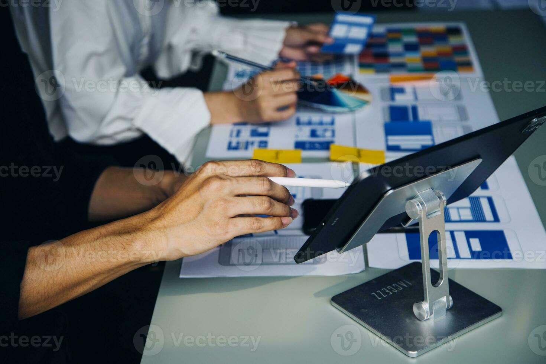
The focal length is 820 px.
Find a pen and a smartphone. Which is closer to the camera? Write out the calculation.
Pen: at (251, 63), depth ≈ 108.4 cm
Smartphone: at (323, 208), depth ≈ 90.3 cm
Comparison: 90.3 < 108.4
Answer: smartphone
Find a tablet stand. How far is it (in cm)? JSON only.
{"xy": [413, 283], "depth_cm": 81.8}
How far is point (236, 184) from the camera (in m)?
0.80
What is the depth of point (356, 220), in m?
0.75
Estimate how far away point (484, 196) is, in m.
0.91
